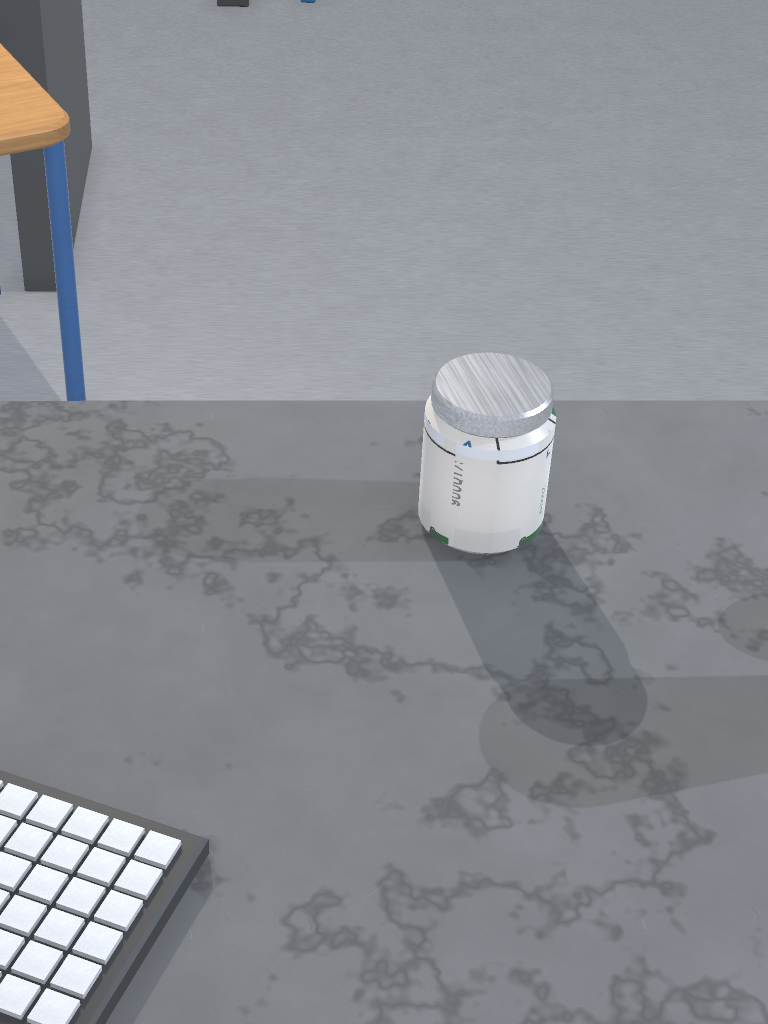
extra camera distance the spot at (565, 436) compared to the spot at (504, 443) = 15.2 cm.
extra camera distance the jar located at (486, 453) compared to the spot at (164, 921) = 17.5 cm.
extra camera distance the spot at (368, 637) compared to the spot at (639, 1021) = 19.0 cm.
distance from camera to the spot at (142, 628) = 89.9 cm.
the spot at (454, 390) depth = 92.0 cm.
